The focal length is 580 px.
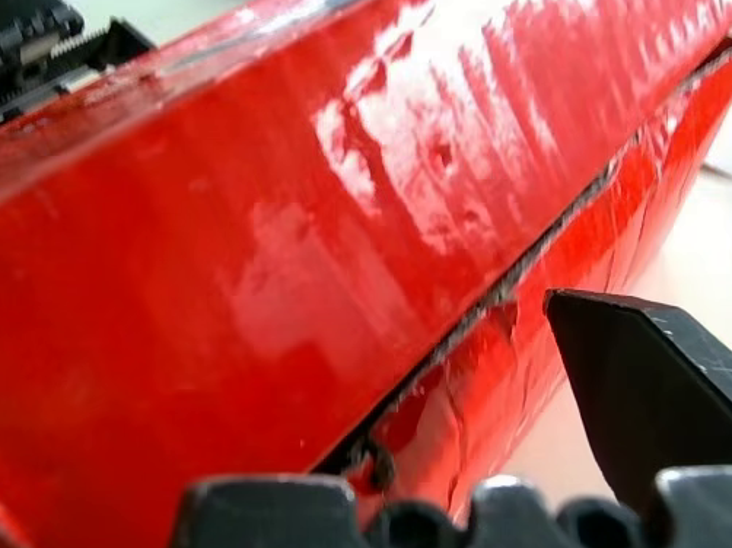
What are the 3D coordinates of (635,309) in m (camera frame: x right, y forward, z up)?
(0.038, 0.082, -0.005)

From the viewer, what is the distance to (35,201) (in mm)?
65

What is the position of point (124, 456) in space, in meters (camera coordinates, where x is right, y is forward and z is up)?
(-0.028, 0.065, -0.021)

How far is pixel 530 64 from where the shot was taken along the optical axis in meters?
0.096

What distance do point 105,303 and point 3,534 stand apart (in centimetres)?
2.6

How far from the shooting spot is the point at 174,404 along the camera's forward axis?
0.226 feet

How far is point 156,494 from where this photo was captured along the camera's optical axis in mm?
66

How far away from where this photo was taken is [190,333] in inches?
2.80

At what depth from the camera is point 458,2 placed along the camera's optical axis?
0.087m

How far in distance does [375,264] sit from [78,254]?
39mm

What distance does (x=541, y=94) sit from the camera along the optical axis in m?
0.097

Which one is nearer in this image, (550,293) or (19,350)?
(19,350)

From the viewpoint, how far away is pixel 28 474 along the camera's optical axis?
61 mm

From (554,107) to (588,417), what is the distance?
0.052 m

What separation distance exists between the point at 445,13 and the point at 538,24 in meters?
0.021

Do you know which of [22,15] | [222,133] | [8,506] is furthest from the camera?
[22,15]

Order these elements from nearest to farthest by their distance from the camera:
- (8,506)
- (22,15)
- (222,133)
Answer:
(8,506)
(222,133)
(22,15)

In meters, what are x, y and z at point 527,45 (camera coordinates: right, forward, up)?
(0.026, 0.096, 0.038)

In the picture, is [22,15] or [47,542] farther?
[22,15]

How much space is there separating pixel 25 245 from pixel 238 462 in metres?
0.036

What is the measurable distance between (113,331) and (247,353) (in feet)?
0.057

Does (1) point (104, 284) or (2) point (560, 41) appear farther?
(2) point (560, 41)

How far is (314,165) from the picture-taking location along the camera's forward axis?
8.2 centimetres
